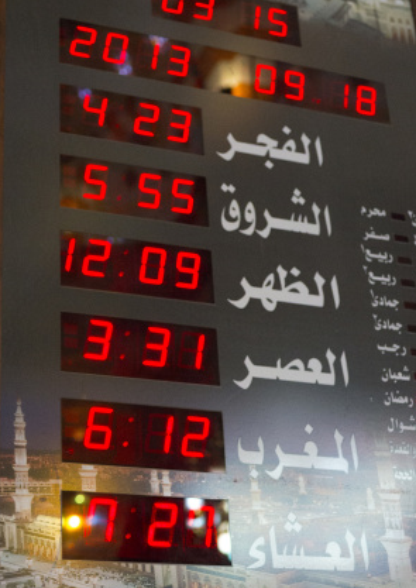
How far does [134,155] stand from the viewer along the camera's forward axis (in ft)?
6.97

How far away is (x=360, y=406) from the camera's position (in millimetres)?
2058

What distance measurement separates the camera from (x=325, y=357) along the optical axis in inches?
81.6

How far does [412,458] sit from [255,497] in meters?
0.33

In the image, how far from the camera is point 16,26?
2.14m

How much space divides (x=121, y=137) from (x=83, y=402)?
1.81ft

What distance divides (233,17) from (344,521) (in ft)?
3.59

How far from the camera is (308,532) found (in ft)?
6.25

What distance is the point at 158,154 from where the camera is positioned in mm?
2145

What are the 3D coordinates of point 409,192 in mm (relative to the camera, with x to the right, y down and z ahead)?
(416, -209, 2343)

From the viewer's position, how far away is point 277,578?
6.05ft

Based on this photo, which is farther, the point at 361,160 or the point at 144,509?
the point at 361,160

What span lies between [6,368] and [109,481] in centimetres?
24

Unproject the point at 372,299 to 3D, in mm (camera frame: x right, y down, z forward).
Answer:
(316, 11, 2180)

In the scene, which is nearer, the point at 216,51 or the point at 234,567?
the point at 234,567

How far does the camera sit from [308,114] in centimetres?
235

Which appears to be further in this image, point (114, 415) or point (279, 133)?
point (279, 133)

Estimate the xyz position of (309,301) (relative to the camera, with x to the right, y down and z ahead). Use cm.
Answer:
(19, 1, 212)

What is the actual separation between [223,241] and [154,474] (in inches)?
19.1

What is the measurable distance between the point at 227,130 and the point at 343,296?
0.40m

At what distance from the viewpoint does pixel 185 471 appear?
1869 millimetres
